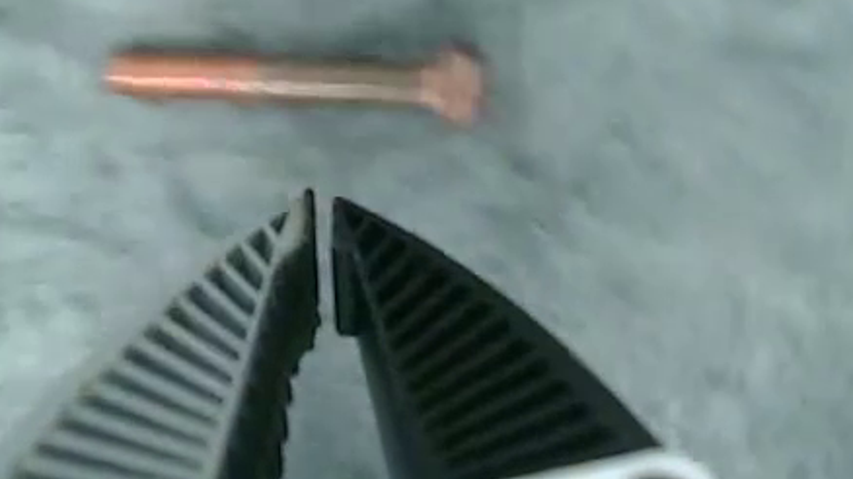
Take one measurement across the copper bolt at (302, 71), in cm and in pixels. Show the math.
True span: about 7.7 cm
Opposite edges: (109, 56), (483, 86)
Apparent span = sqrt((483 - 109)^2 + (86 - 56)^2) = 375 px
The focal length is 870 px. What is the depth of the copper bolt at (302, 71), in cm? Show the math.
Depth = focal length * true span / apparent span = 870 * 7.7 / 375 = 17.9 cm
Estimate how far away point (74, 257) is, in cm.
18.5
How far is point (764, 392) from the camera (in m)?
0.19
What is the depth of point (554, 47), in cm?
18.0
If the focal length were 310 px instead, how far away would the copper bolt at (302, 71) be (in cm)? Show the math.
Depth = focal length * true span / apparent span = 310 * 7.7 / 375 = 6.4 cm
